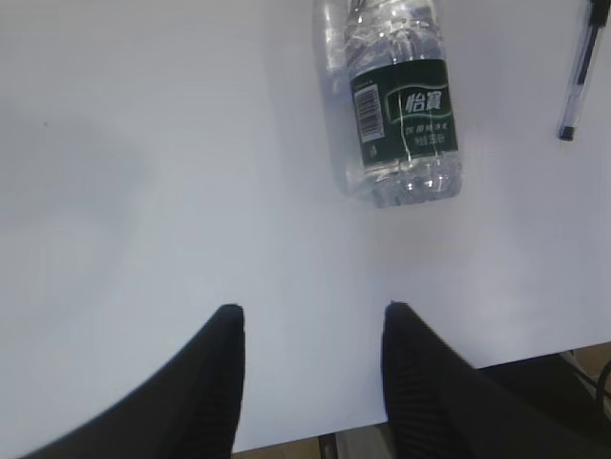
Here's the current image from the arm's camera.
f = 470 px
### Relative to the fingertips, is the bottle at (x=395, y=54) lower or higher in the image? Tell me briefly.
The bottle at (x=395, y=54) is higher in the image.

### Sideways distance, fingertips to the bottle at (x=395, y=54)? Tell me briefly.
48 millimetres to the right, more or less.

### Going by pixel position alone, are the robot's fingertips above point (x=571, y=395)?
Yes.

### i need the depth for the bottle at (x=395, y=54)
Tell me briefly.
About 272 millimetres from the camera.

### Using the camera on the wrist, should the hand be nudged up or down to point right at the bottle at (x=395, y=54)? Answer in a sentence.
Shift up, then it points at the bottle at (x=395, y=54).

